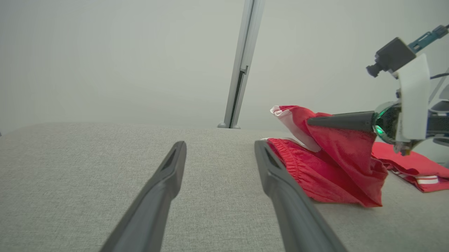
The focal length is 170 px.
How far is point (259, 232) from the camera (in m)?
0.211
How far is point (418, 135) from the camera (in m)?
0.161
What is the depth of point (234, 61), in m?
0.693
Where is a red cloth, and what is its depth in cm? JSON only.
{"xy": [339, 174], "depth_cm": 26.5}
